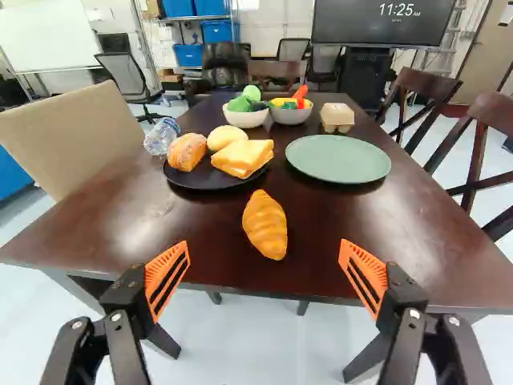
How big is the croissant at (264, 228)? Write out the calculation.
Physical size ≈ 6.8 cm
Edge pixels: (251, 242), (283, 210)
Apparent size = √((283 − 251)² + (242 − 210)²) = 45 px
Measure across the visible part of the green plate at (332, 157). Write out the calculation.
Physical size ≈ 25.0 cm
Edge pixels: (285, 152), (390, 165)
Apparent size = √((390 − 285)² + (165 − 152)²) = 106 px
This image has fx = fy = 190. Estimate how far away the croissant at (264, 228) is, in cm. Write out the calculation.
Depth = focal length × physical size ÷ apparent size = 190 × 6.8 ÷ 45 = 28.7 cm
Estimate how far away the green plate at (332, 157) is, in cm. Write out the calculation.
Depth = focal length × physical size ÷ apparent size = 190 × 25.0 ÷ 106 = 44.8 cm
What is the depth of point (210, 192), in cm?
39.2
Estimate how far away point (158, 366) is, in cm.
72.4
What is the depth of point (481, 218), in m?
1.321
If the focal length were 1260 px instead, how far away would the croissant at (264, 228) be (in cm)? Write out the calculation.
Depth = focal length × physical size ÷ apparent size = 1260 × 6.8 ÷ 45 = 190.4 cm
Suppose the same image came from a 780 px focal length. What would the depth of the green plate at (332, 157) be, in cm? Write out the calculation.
Depth = focal length × physical size ÷ apparent size = 780 × 25.0 ÷ 106 = 184.0 cm
